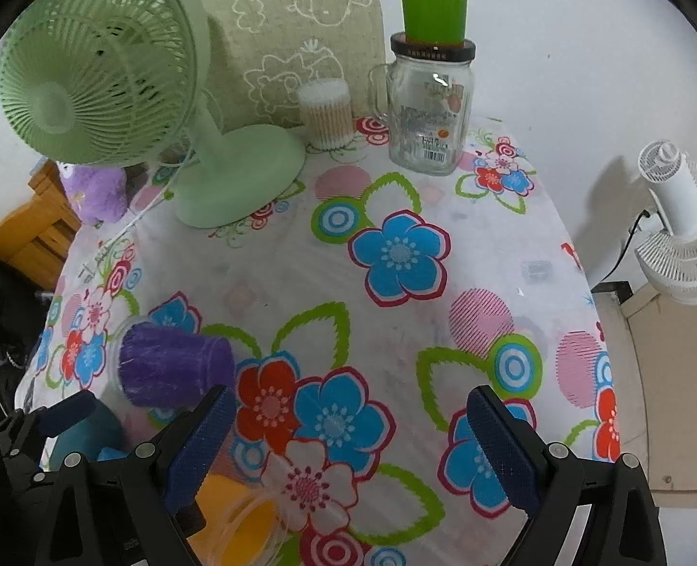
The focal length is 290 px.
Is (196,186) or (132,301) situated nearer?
(132,301)

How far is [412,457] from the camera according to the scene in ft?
0.547

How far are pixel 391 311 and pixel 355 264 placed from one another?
5.1 centimetres

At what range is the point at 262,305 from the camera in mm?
236

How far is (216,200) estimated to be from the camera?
28.7 cm

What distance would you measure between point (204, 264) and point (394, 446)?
236 mm

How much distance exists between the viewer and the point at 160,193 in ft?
1.051

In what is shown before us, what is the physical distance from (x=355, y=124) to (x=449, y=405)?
1.135 ft

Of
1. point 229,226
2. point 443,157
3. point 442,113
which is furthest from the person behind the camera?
point 229,226

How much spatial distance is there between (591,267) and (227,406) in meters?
0.685

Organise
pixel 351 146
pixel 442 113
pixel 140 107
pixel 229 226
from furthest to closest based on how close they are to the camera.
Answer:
pixel 351 146 > pixel 229 226 > pixel 442 113 > pixel 140 107

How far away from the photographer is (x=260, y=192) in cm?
29.1

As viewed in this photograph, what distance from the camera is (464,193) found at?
0.269 metres

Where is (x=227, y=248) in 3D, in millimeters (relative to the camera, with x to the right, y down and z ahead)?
(-118, -35, 272)

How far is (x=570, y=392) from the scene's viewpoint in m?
0.167

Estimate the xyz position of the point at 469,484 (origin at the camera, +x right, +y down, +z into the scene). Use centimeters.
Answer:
(8.2, 13.4, 15.1)

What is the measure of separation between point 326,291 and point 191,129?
221 millimetres

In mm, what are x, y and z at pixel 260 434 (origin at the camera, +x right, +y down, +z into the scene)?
(-64, 109, 186)

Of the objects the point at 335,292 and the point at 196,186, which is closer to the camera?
the point at 335,292

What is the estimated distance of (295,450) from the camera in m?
0.178

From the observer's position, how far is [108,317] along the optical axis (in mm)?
258

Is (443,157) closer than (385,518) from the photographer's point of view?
No

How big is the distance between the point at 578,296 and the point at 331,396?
0.752 feet
